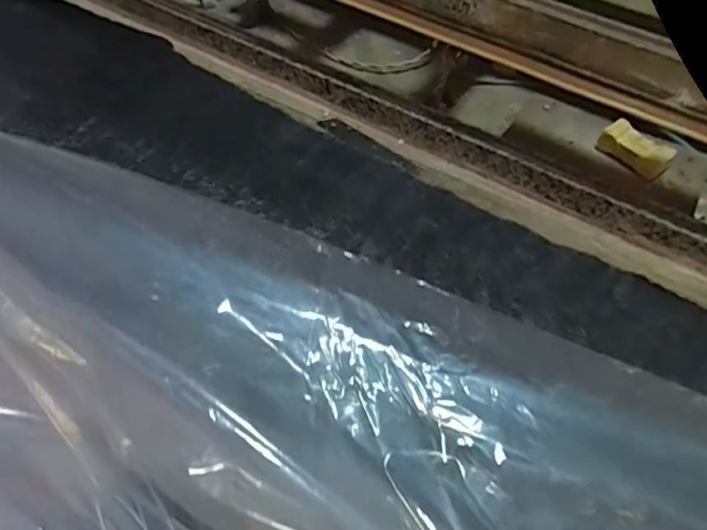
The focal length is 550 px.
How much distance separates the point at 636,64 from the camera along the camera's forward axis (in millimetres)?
322

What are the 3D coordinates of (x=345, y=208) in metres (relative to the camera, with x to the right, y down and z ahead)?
(-0.006, -0.041, 0.401)

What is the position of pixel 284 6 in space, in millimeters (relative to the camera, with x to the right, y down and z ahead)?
(-69, -260, 549)

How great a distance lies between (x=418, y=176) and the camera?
1.377ft

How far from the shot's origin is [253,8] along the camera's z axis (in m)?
0.527

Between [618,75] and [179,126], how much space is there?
0.315 metres

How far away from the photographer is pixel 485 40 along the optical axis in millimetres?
363

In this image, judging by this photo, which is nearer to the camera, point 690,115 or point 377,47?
point 690,115

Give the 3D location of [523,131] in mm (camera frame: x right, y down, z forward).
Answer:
(131, -103, 420)

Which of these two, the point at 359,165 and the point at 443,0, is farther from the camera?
the point at 359,165

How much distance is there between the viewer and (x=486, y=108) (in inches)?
18.46

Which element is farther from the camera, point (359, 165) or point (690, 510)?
point (359, 165)

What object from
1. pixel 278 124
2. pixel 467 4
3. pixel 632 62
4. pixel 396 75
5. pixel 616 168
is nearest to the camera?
pixel 632 62

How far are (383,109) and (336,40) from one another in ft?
0.439

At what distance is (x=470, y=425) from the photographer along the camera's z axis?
30.5cm

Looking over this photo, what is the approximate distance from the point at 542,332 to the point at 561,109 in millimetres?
203

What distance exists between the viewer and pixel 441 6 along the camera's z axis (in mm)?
363

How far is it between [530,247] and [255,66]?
284mm

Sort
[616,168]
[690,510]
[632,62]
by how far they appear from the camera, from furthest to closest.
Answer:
1. [616,168]
2. [632,62]
3. [690,510]

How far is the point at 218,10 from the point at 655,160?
0.420m

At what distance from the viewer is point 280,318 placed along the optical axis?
324 mm

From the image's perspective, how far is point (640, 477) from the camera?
0.972ft

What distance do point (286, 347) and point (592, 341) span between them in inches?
7.49
